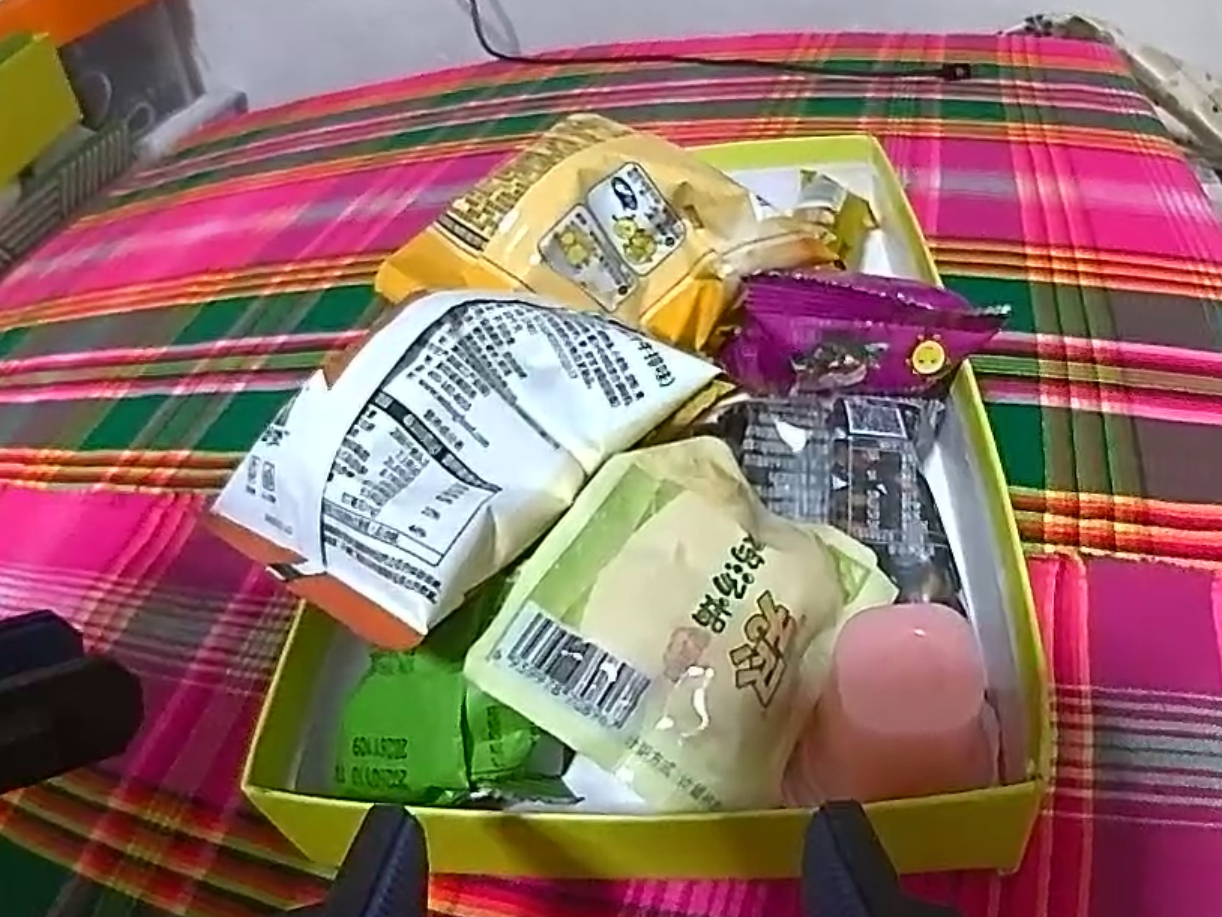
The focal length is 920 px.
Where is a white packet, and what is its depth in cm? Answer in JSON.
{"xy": [407, 476], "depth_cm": 16.9}
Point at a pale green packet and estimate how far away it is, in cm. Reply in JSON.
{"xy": [667, 631], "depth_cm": 16.9}
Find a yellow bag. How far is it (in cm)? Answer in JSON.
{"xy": [608, 218], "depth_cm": 22.6}
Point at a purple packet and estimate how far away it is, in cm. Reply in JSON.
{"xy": [808, 333], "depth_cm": 20.5}
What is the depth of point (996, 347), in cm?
27.0
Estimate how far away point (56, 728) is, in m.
0.136
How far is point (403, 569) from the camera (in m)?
0.158
